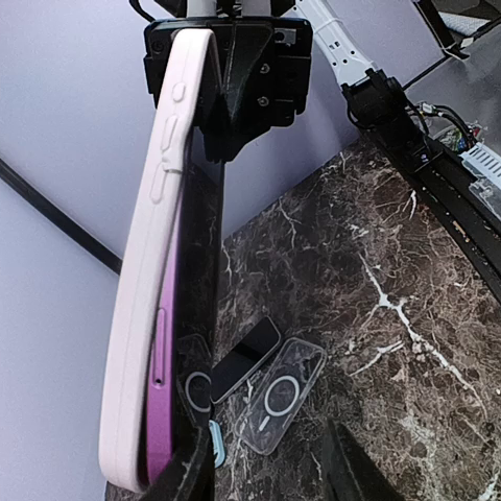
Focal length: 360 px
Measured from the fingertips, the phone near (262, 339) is 426 millimeters away.
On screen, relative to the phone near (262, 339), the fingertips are lower.
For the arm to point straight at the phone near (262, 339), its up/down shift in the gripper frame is 238 millimeters down.
